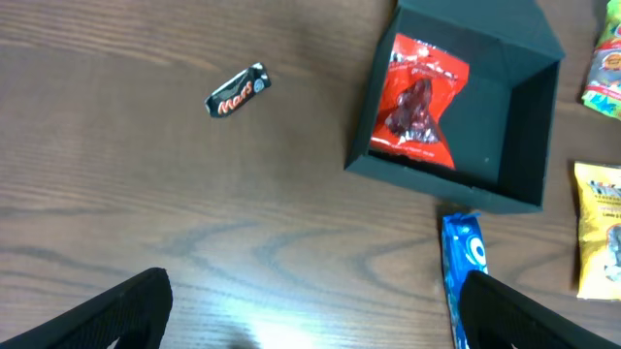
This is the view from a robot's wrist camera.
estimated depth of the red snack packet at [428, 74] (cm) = 37
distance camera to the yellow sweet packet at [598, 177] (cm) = 40
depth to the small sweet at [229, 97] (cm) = 36
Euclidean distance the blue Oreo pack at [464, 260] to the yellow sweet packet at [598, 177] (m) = 0.23
